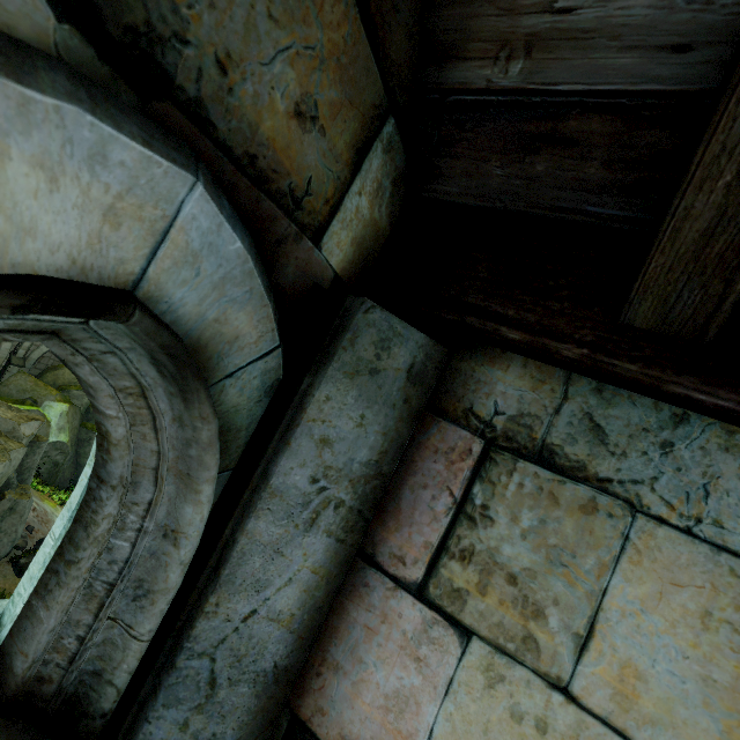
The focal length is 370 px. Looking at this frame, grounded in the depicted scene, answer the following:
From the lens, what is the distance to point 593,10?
82 centimetres

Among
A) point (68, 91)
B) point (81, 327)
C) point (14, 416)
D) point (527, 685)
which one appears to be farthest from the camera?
point (14, 416)

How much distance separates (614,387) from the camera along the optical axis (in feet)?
3.10

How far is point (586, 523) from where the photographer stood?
88 centimetres

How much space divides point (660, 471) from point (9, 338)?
1315 mm

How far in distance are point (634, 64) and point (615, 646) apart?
128 cm

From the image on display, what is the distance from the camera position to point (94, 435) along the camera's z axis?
23734 millimetres

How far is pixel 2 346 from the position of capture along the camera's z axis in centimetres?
2166

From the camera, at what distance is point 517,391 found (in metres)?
1.02

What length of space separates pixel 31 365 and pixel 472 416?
1214 inches

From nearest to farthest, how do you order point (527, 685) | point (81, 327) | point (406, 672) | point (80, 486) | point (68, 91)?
point (68, 91) → point (81, 327) → point (527, 685) → point (406, 672) → point (80, 486)

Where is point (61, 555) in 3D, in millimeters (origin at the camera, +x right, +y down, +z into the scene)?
(-729, 439, 875)

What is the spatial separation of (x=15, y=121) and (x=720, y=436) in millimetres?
1343

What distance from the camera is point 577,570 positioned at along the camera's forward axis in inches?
33.7

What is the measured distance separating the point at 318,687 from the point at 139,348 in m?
0.96

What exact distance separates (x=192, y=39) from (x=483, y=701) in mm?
1403

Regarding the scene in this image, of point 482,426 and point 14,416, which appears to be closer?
point 482,426

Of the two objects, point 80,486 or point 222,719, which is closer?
point 222,719

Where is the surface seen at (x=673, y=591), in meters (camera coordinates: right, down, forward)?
(0.65, 0.47, 0.79)

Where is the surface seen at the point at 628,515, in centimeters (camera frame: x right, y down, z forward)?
(60, 34, 86)

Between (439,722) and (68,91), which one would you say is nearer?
(68,91)

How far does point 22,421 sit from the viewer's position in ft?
47.8

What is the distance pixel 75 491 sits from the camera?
1.04m
